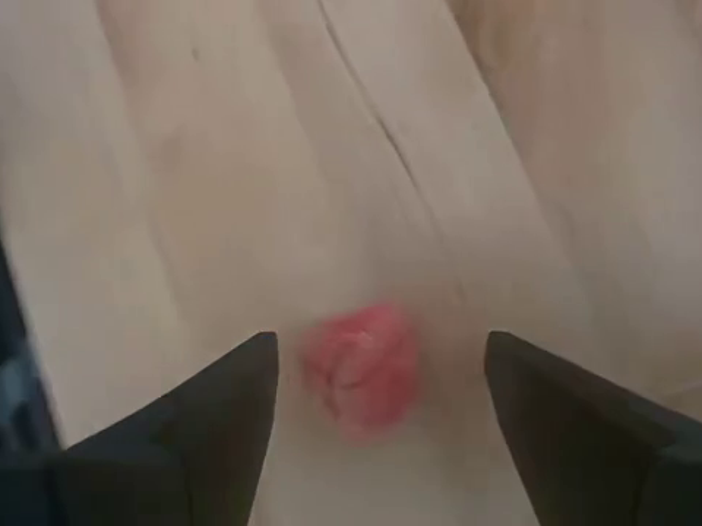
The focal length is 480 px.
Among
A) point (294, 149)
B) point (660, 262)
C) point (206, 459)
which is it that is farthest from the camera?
point (294, 149)

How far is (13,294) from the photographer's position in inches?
5.79

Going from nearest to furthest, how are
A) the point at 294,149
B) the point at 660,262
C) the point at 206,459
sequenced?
the point at 206,459 → the point at 660,262 → the point at 294,149

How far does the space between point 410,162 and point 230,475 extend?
8.1cm

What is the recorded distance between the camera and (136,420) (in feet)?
0.211

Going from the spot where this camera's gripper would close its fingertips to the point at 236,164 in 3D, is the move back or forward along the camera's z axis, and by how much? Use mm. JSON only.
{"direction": "forward", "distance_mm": 21}

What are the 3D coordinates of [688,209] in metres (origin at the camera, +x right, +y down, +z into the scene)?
(0.074, -0.012, 0.104)

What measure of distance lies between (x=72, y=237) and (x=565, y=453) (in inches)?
5.58

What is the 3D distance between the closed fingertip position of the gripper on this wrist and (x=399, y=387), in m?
0.012

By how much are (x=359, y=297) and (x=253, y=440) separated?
4.7 centimetres

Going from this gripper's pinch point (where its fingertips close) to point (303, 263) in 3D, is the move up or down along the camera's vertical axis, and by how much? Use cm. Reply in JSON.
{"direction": "up", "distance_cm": 1.9}

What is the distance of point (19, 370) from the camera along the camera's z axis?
14.5 cm

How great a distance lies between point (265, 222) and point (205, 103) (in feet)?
0.129

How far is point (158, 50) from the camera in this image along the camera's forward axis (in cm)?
13.7

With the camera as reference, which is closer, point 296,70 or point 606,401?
point 606,401

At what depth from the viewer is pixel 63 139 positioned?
14.4 cm

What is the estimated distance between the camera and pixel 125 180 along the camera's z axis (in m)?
0.138

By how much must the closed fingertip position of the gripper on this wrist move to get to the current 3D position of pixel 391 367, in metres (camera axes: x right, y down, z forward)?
(0.001, 0.006, 0.004)

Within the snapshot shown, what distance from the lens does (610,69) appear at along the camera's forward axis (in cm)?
10.8

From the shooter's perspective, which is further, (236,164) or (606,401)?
(236,164)

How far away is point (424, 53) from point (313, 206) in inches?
1.87

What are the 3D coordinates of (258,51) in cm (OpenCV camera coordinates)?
(-2.6, -5.8, 12.9)

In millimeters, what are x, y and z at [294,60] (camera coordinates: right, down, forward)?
(-15, -54, 127)

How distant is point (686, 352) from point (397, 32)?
10.1 centimetres

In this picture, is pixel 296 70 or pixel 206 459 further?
pixel 296 70

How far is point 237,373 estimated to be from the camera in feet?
0.266

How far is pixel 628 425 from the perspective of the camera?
0.210 feet
